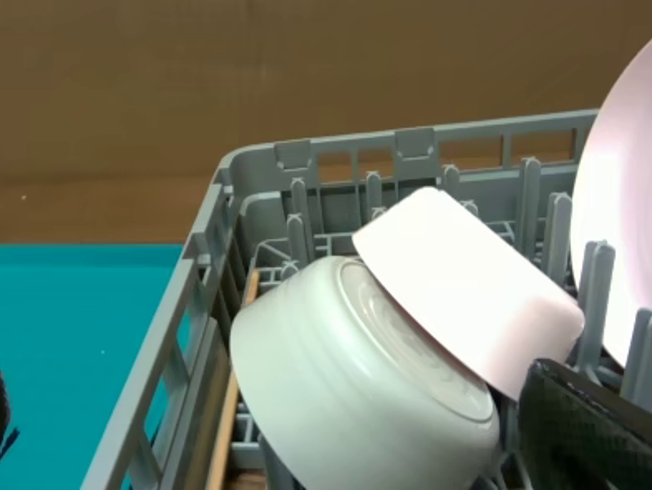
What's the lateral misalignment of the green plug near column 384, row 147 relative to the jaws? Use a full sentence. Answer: This photo doesn't show any green plug.
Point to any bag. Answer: I don't see any bag in this image.
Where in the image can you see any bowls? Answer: column 349, row 374
